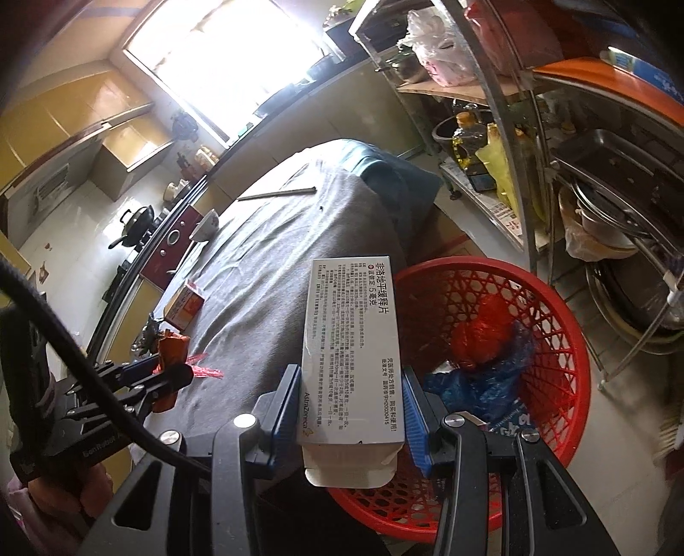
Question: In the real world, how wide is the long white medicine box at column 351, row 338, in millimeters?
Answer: 42mm

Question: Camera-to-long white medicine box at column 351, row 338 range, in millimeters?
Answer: 120mm

